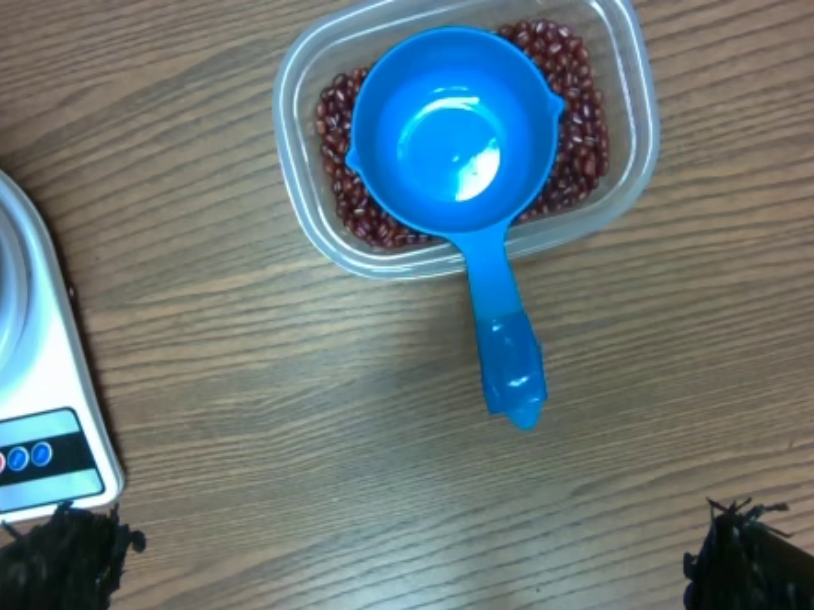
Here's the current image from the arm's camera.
**Question:** Which gripper-frame move puts the fingers right at the small blue scoop (mm)? A rough figure will do. Reply in plain English.
**Answer:** Along the gripper's own axes, the small blue scoop is offset from the fingertips by 20 mm to the right, 47 mm up and 239 mm forward.

**Question:** What's the lateral misalignment of the scale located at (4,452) relative to the jaws (mm)? A rough figure will do. Reply in plain English.
**Answer:** The sideways correction needed to align the end effector with the scale is 233 mm to the left.

**Question:** How much more forward travel do the fingers need to be level with the scale (mm)? A rough figure will do. Reply in plain English.
**Answer:** Counting only the direction the gripper points, the scale is ahead of the jaw tips by 202 mm.

